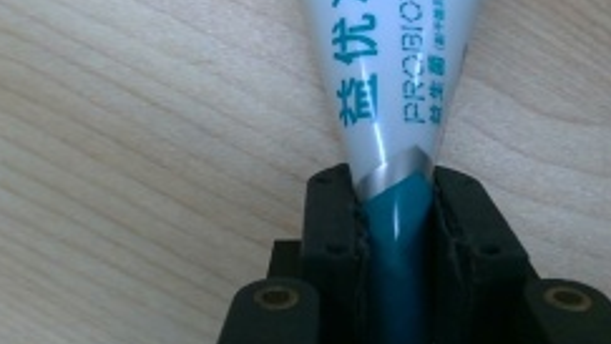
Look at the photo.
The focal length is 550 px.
Between pixel <358, 214> and pixel <179, 18>, the object deeper in the scene is pixel <179, 18>.
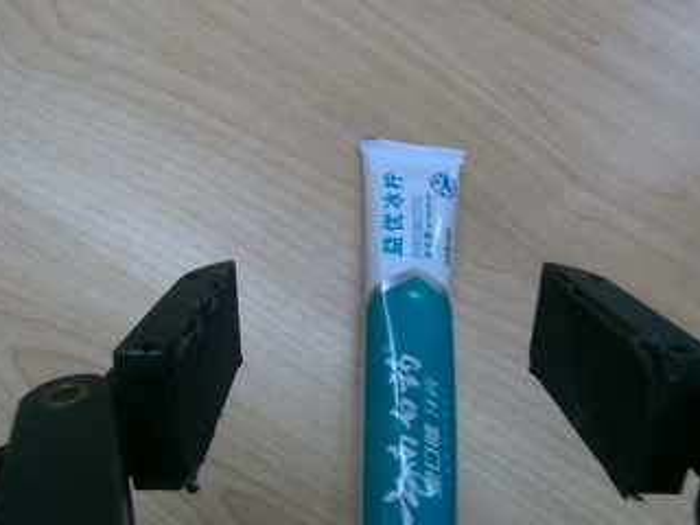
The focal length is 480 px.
Between pixel <696, 257> and pixel <372, 208>, the object deeper in the scene is pixel <696, 257>.
